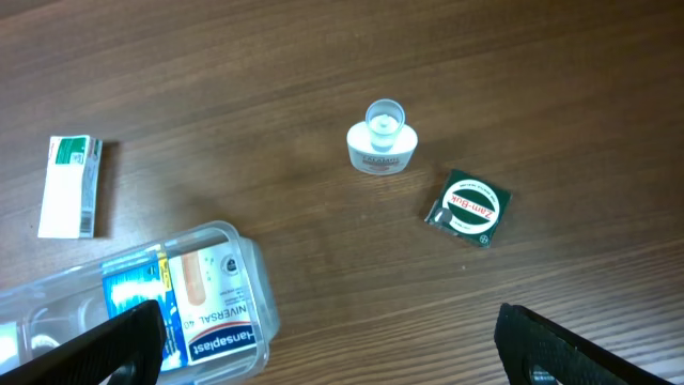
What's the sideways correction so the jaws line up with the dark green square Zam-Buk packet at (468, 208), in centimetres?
right: 13.2 cm
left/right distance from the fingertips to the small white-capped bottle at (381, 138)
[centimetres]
right: 3.3 cm
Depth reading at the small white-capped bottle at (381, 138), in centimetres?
28.6 cm
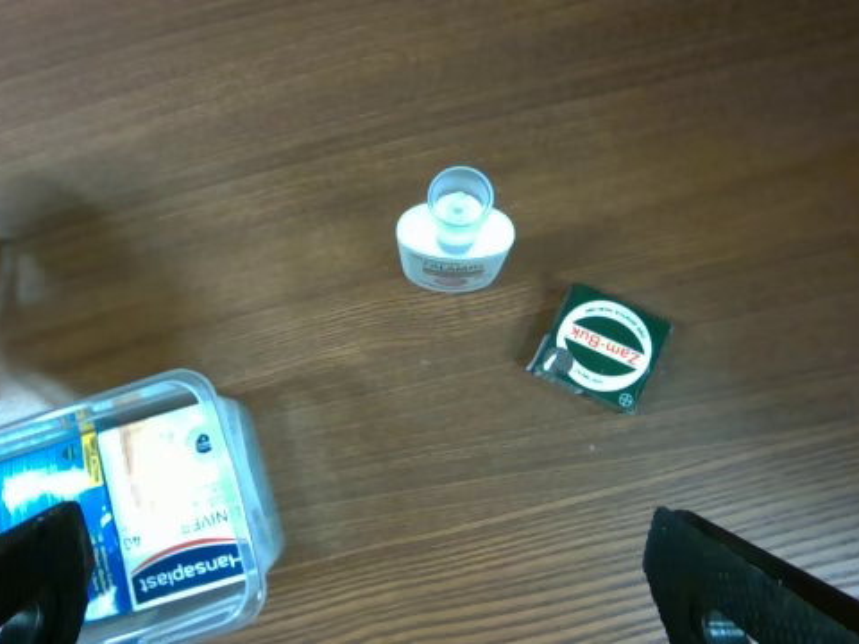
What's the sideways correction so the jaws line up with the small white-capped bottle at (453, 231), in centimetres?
right: 3.3 cm
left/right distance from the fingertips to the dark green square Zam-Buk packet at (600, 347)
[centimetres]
right: 13.2 cm
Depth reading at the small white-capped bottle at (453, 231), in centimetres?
28.6 cm
